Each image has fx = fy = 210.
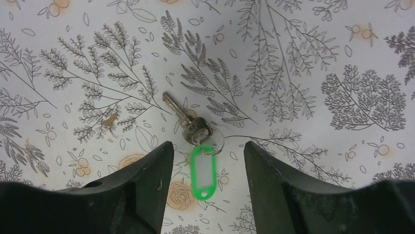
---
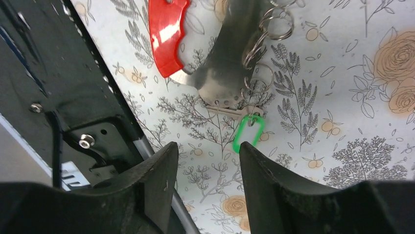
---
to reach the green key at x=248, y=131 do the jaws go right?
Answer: yep
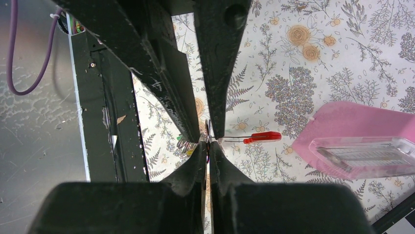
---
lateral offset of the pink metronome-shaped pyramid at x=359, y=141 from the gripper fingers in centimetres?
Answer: right 16.1 cm
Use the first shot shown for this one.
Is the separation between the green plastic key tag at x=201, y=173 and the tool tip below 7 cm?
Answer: yep
